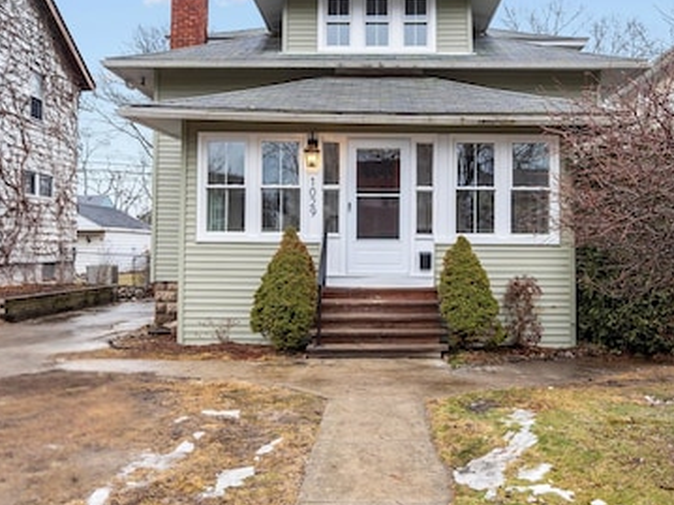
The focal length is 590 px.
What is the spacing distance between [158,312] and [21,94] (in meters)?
11.0

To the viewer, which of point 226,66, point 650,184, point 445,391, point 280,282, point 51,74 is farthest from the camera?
point 51,74

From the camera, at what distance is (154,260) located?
11.6m

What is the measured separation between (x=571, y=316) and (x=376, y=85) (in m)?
4.94

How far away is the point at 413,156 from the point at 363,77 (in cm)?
262

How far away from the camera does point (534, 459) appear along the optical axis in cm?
403

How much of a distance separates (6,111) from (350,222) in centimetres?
1235

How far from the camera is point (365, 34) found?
11306mm

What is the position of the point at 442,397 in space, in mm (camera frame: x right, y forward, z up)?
(1065, 5803, -1444)

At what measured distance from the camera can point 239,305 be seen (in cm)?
894

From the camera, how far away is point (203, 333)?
29.5 ft

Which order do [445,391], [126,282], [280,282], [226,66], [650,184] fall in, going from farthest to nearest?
[126,282] > [226,66] > [280,282] > [445,391] > [650,184]

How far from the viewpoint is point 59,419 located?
17.5 ft

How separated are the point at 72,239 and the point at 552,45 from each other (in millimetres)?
15746

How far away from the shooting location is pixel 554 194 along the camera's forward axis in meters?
8.53

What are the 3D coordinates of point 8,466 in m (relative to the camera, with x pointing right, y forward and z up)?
(-2.25, 4.24, -1.47)

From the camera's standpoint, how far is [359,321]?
330 inches

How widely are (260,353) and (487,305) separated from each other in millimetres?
3211

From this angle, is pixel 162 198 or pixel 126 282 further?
pixel 126 282

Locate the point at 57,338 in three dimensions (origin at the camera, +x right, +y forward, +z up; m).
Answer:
(-4.70, 10.34, -1.46)

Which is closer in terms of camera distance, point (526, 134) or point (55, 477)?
point (55, 477)

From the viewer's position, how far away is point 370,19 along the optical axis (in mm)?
11303

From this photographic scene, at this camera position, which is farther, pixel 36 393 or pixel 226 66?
pixel 226 66
